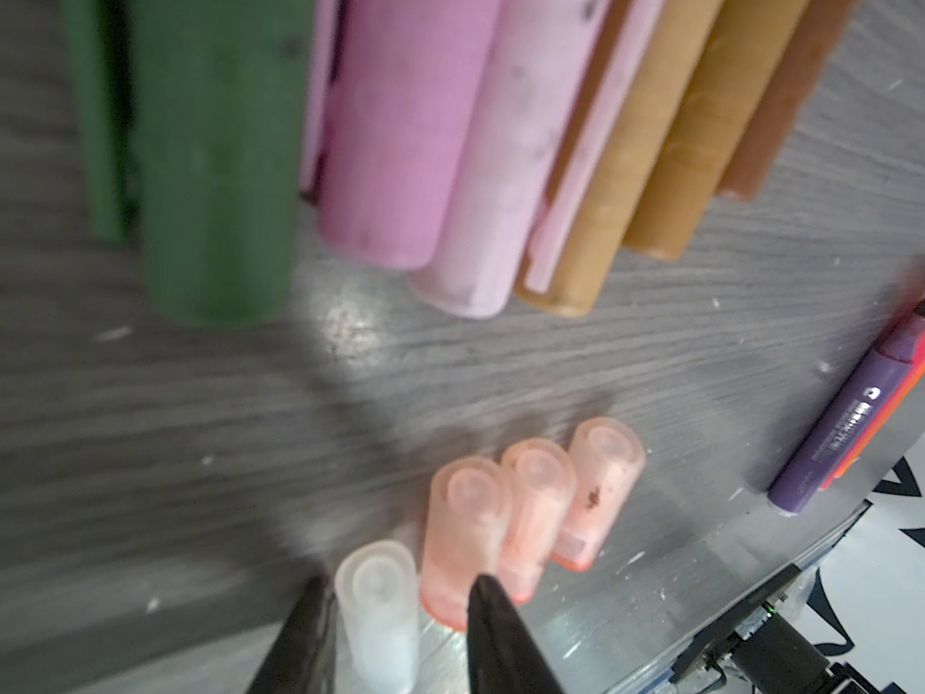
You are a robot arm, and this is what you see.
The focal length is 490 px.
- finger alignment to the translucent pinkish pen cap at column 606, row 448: Right 4.8 cm; up 1.7 cm.
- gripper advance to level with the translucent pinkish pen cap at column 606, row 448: 2.5 cm.
